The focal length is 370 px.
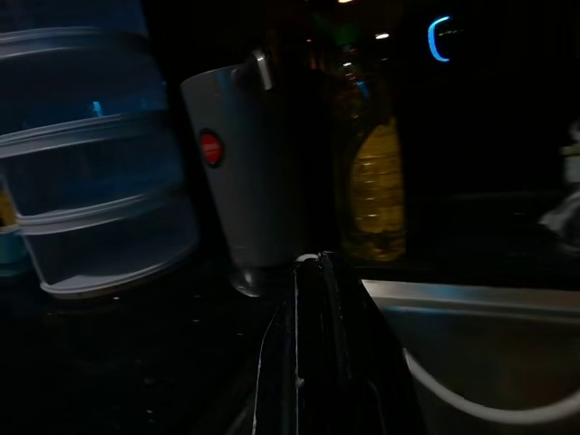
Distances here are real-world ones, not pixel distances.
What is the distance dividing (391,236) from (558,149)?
0.190 m

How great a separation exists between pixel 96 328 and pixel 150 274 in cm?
10.8

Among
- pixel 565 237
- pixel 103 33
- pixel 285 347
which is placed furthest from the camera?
pixel 103 33

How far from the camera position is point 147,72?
0.520m

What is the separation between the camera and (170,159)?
1.862ft

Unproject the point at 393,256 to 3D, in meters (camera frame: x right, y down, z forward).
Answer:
(0.118, 0.056, 0.423)

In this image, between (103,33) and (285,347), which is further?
(103,33)

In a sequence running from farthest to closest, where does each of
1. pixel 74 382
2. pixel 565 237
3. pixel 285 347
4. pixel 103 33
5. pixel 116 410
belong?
pixel 103 33, pixel 565 237, pixel 74 382, pixel 116 410, pixel 285 347

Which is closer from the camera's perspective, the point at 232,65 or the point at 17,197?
the point at 232,65

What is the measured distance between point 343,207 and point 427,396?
8.70 inches

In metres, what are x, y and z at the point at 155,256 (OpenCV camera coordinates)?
(-0.192, 0.068, 0.518)

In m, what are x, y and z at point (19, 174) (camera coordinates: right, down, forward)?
(-0.337, -0.042, 0.454)

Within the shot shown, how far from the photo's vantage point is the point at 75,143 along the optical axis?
16.70 inches

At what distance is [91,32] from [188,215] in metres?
0.273

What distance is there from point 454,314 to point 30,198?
1.695 feet

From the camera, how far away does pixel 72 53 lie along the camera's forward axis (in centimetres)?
41.2

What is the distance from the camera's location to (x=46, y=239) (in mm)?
476

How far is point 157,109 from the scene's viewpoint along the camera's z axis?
544 millimetres

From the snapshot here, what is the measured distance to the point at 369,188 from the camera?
42.6 centimetres

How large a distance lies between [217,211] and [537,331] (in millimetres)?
363

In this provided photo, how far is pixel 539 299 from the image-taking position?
0.335 meters

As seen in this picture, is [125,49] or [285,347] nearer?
[285,347]

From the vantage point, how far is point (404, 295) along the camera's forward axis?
1.266 feet
